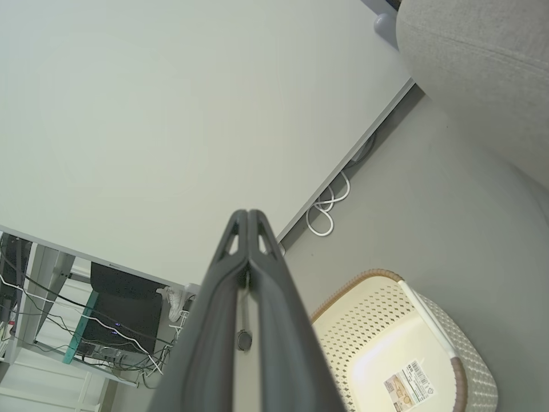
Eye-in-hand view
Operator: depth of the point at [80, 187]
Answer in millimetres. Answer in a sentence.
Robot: The camera sees the point at [80, 187] at a depth of 699mm.
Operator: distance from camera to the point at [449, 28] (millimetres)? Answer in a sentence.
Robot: The range from the camera to the point at [449, 28] is 272mm.
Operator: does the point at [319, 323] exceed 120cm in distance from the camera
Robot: Nope.
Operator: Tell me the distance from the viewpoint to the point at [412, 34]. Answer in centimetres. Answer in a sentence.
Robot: The camera sees the point at [412, 34] at a depth of 33.9cm.
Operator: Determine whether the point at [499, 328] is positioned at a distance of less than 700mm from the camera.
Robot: Yep.
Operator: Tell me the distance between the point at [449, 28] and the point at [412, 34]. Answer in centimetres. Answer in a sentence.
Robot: Measured point to point, the point at [449, 28] and the point at [412, 34] are 7.6cm apart.
